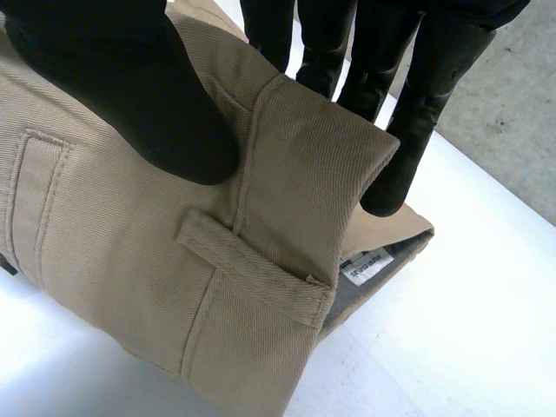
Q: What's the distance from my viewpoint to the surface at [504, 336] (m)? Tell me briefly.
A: Roughly 0.368 metres from the viewpoint.
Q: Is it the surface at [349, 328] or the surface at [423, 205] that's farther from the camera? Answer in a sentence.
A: I'd go with the surface at [423, 205].
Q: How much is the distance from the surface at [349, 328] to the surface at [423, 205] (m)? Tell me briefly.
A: Looks like 0.234 metres.
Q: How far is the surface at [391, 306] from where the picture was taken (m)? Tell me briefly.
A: About 0.347 metres.
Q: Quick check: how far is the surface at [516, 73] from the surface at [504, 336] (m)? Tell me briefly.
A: Around 0.428 metres.
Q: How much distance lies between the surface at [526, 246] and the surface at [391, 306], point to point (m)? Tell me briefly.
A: Close to 0.295 metres.
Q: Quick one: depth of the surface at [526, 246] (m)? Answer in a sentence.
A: It's roughly 0.496 metres from the lens.
